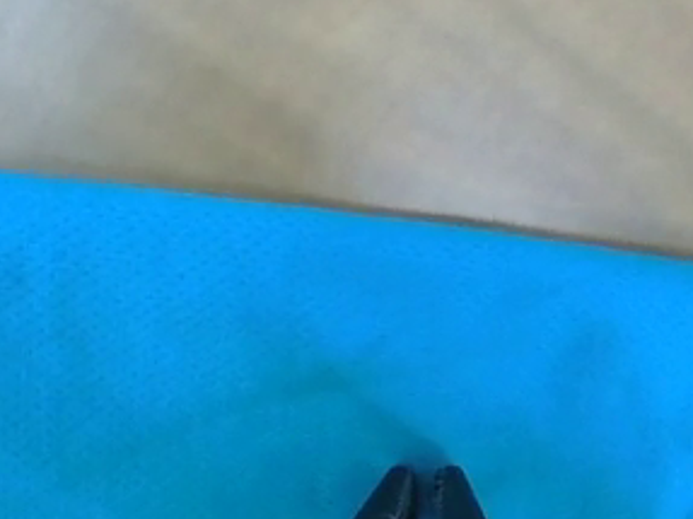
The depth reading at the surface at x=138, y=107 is 137 millimeters.
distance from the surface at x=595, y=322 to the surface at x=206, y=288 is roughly 59 millimeters
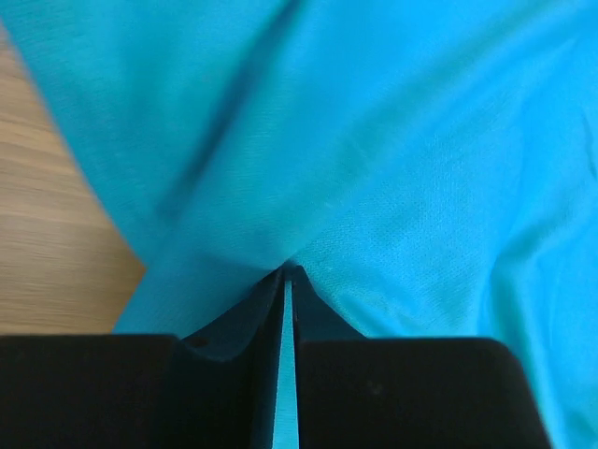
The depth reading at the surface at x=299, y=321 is 90 millimeters.
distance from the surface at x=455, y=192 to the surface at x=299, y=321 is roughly 104 millimeters
